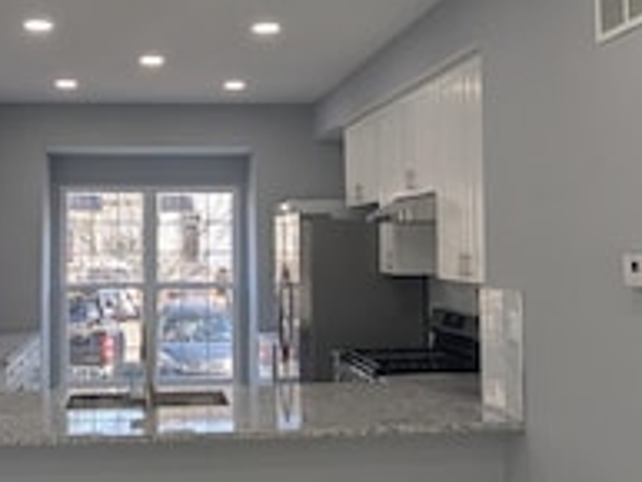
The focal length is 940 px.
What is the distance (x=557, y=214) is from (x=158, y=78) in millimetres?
3477

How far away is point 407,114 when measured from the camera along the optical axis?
4.90 metres

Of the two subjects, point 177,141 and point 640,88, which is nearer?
point 640,88

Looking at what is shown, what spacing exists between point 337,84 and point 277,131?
1042 millimetres

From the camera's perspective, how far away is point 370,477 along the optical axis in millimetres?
3642

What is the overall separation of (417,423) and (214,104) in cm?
420

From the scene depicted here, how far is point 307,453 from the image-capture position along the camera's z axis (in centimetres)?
359

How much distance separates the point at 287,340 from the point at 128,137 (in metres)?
2.10

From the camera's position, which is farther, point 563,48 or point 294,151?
point 294,151

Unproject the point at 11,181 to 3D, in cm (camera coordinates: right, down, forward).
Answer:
(-239, -46, 697)

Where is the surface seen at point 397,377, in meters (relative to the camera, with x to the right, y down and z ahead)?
(0.36, 0.68, 4.88)

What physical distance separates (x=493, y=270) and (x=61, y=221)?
191 inches

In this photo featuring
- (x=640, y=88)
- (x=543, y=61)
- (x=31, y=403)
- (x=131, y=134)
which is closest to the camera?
(x=640, y=88)

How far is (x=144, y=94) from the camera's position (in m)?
6.68

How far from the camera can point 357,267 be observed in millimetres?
5724

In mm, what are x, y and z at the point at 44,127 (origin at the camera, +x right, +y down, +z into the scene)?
(-2141, -874, 7006)

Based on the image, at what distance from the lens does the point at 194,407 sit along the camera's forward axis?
4.04 metres

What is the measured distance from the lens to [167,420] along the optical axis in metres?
3.67

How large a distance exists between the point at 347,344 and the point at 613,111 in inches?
123

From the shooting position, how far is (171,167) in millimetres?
7843

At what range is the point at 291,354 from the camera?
20.4 feet

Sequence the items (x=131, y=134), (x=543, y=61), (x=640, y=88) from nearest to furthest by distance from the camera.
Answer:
1. (x=640, y=88)
2. (x=543, y=61)
3. (x=131, y=134)
